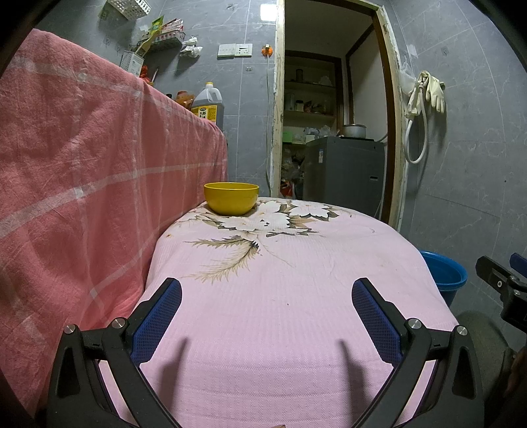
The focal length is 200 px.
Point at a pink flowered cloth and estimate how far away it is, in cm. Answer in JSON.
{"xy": [280, 280], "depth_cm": 20.8}
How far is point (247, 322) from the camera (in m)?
0.146
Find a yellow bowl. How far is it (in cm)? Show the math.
Pixel: (231, 198)
Edge pixels: (205, 199), (257, 199)
Apparent size = 257 - 205 = 52 px
Physical size: about 12.2 cm
Distance from the camera = focal length * physical size / apparent size = 200 * 12.2 / 52 = 46.9 cm
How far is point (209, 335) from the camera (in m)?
0.128
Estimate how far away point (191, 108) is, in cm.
69.1
